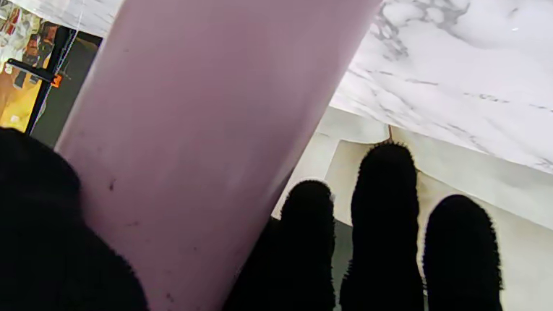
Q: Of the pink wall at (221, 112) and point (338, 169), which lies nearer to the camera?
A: Looking at the pink wall at (221, 112) and point (338, 169), what sits nearer the lens is the pink wall at (221, 112).
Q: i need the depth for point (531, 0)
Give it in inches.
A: Point (531, 0) lies at roughly 5.2 inches from the camera.
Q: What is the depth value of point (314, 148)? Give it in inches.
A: The depth of point (314, 148) is 23.8 inches.
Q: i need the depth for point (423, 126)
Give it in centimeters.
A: Point (423, 126) has a depth from the camera of 35.2 centimeters.
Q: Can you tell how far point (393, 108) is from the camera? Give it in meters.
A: The camera is separated from point (393, 108) by 0.338 meters.
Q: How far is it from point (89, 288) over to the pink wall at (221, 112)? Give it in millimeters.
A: A string stretched from point (89, 288) to the pink wall at (221, 112) would measure 47 millimeters.
